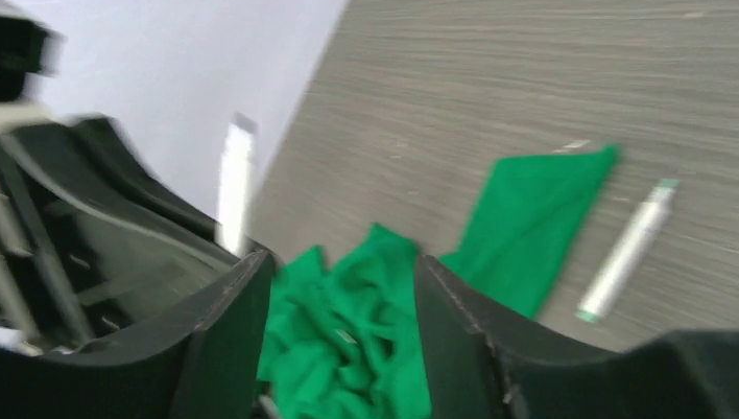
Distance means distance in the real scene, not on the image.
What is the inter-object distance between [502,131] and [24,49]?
1.178 feet

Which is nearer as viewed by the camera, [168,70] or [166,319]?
[166,319]

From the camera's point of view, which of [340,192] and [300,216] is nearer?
[340,192]

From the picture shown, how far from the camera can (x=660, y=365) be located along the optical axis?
0.130 ft

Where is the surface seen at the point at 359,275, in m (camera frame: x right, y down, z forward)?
(-0.010, 0.063, 0.432)

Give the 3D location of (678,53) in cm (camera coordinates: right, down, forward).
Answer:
(22.6, -11.4, 33.8)

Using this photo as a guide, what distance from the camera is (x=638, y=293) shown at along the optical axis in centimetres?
31.0

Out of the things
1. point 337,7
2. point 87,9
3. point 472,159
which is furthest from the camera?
point 337,7

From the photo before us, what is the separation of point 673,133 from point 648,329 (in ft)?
0.453

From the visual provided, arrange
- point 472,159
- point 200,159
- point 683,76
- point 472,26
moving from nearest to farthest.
point 683,76, point 472,159, point 472,26, point 200,159

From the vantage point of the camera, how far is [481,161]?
16.83 inches

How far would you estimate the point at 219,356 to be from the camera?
9.2 centimetres

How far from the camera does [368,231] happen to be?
500 millimetres

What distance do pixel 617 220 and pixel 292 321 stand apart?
1.058 feet

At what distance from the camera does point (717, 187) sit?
29.9cm

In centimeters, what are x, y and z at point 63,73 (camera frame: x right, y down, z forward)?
(-38.0, -16.8, 53.8)

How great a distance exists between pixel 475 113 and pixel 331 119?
0.226 metres

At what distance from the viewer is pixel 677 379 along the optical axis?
0.123 feet

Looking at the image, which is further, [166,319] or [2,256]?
[2,256]

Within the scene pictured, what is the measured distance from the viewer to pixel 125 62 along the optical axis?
22.69 inches

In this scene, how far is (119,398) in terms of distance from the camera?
0.170 feet

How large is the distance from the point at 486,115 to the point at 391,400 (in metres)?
0.274

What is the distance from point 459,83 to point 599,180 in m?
0.187
